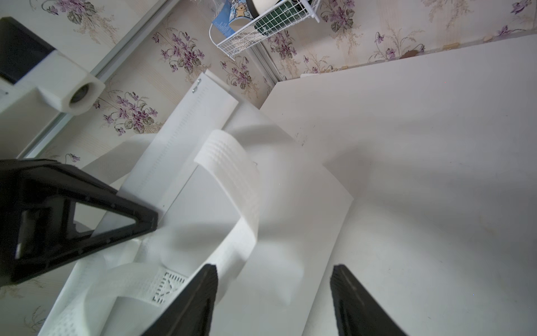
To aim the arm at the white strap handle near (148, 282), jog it 9.5 centimetres left and 5.1 centimetres down.
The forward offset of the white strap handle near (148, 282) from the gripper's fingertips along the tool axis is 2.9 centimetres.
